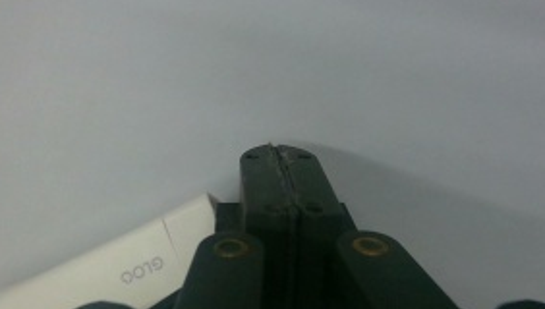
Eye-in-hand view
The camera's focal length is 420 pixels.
Query: Tell me the distance from the viewpoint to the surface at (271, 85). Round it. Don't use digits.
Result: twelve centimetres
Query: From where this photo was taken, how far away is the white tube at pixel (35, 304)? Round it. Don't use digits.
Result: nine centimetres
Query: For this image, determine the depth of the surface at (47, 18). Round it. Don't use digits.
Result: thirteen centimetres
